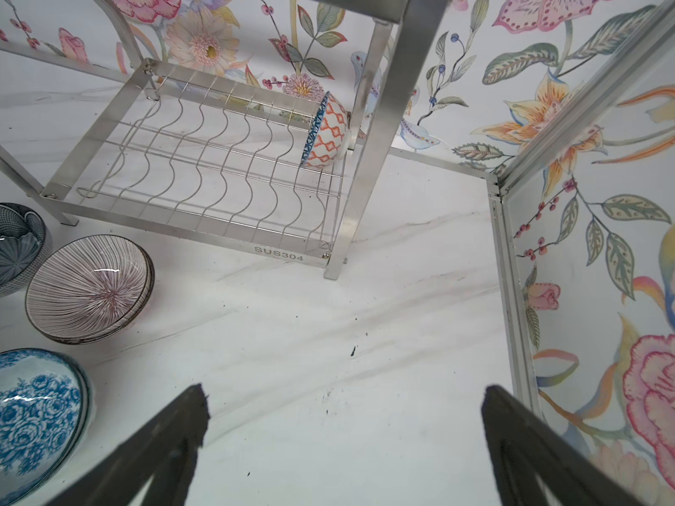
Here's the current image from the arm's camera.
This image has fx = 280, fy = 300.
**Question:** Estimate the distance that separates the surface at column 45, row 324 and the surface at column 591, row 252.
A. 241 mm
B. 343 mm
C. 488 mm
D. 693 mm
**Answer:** D

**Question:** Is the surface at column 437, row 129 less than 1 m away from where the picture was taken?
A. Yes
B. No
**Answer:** A

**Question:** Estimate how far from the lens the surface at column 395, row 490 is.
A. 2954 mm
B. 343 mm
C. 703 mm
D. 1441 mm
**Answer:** B

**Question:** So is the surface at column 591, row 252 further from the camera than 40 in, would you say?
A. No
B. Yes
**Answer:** A

